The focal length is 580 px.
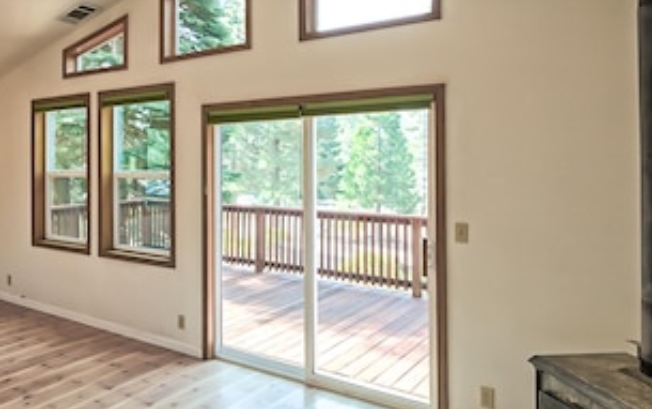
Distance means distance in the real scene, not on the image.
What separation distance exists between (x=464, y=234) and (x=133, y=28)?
3.29 metres

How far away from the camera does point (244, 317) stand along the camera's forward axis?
5.21 meters

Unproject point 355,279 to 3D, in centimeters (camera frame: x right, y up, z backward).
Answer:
(21, -65, -522)

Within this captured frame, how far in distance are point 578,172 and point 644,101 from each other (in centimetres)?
86

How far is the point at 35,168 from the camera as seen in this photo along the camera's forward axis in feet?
18.7

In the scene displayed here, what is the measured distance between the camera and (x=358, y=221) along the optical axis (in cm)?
477

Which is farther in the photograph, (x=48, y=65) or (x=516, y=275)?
(x=48, y=65)

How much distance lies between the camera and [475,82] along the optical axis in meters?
3.54

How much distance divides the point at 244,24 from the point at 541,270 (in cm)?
261

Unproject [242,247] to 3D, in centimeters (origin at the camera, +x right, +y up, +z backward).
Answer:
(-78, -38, -518)

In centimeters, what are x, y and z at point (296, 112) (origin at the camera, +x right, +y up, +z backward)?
(-24, 65, -406)

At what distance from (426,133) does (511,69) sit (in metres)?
0.61

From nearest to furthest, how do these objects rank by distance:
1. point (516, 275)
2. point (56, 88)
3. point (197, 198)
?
point (516, 275), point (197, 198), point (56, 88)

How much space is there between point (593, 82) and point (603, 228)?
2.47 feet

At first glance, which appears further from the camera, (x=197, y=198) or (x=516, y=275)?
(x=197, y=198)

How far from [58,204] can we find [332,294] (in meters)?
2.98

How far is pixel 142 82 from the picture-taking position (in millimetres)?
4840

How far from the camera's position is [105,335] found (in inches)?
199

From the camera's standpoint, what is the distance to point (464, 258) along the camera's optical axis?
11.9 feet

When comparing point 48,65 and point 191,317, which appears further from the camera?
point 48,65

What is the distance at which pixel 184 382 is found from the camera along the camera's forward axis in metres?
4.12

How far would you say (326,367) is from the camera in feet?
14.1

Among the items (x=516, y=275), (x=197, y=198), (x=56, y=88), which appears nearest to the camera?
(x=516, y=275)
